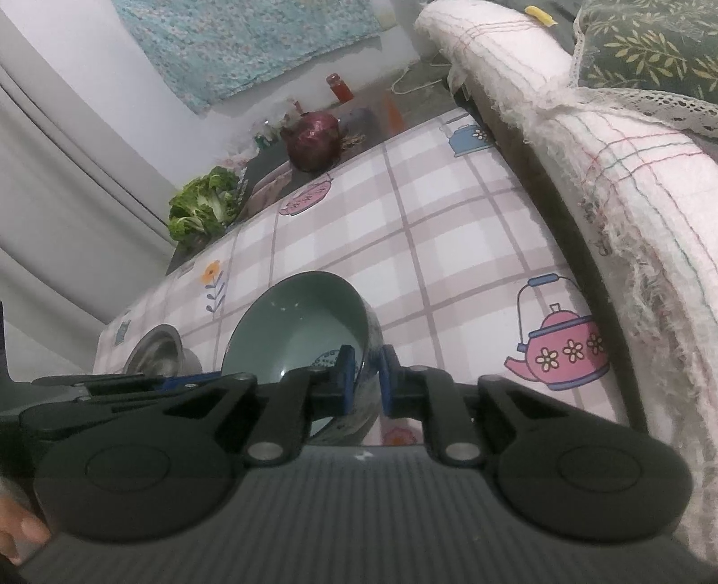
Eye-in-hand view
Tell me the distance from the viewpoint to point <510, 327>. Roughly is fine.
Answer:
Roughly 0.19 meters
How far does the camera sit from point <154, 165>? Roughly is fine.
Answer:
Roughly 1.40 meters
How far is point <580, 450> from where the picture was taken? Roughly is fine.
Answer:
Roughly 0.05 meters
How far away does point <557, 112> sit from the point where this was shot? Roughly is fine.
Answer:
Roughly 0.18 meters
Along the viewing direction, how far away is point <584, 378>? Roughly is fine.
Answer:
Roughly 0.15 meters
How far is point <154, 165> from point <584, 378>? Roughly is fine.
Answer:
Roughly 1.82 meters
